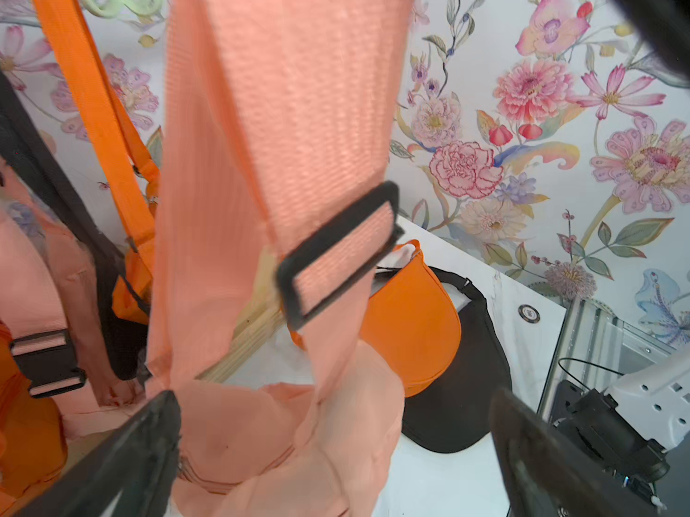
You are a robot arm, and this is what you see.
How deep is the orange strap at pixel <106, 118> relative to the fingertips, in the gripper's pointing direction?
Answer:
roughly 0.225 m
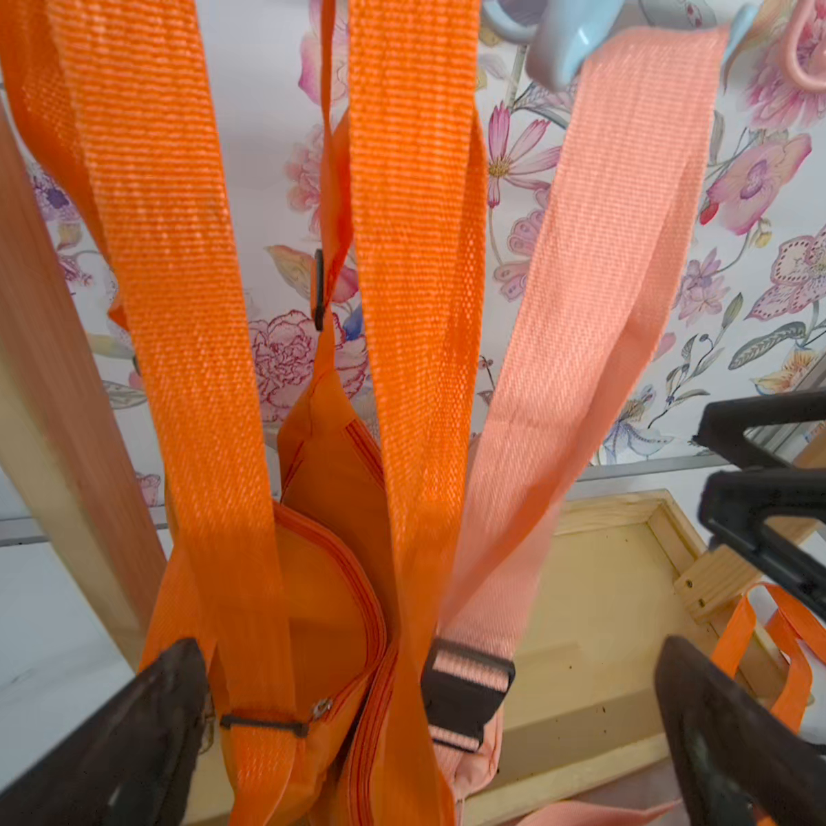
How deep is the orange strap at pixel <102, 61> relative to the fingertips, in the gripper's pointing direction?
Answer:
roughly 0.031 m
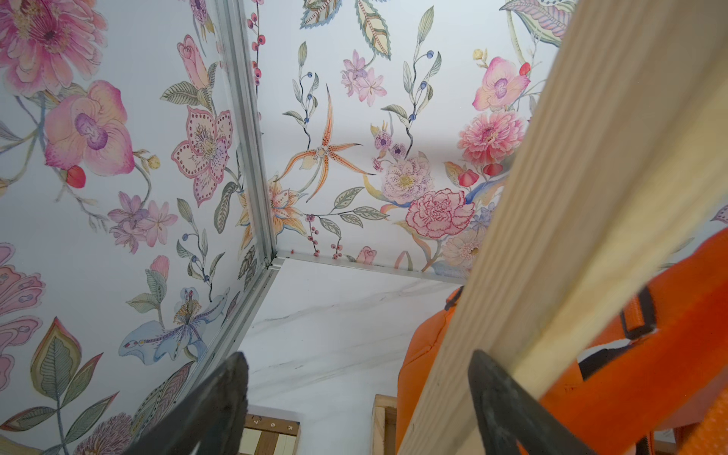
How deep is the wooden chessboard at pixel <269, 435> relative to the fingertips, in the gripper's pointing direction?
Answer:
roughly 0.129 m
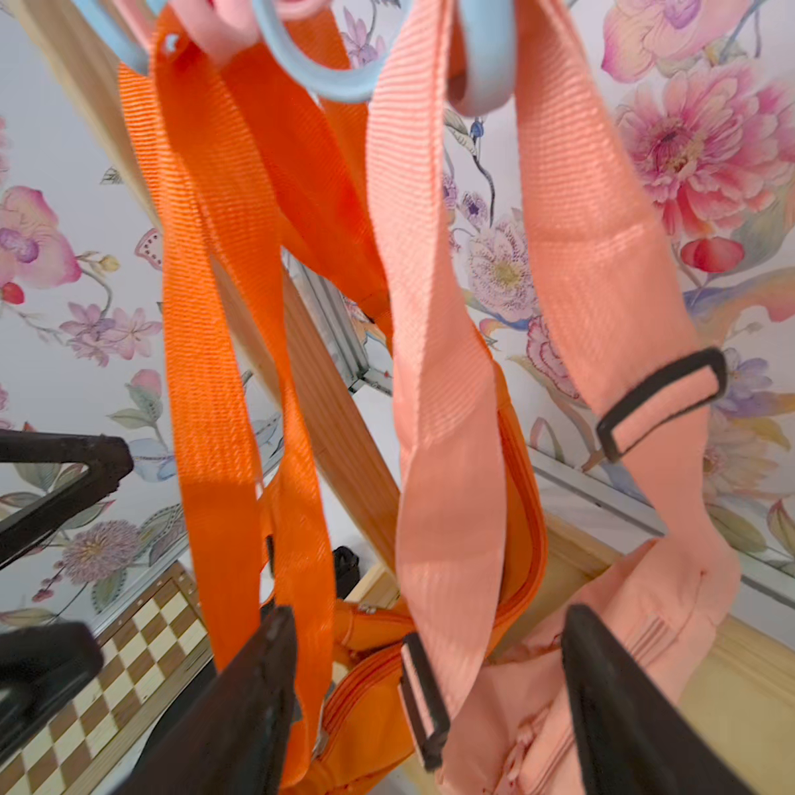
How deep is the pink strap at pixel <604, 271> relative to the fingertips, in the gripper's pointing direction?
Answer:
roughly 0.048 m
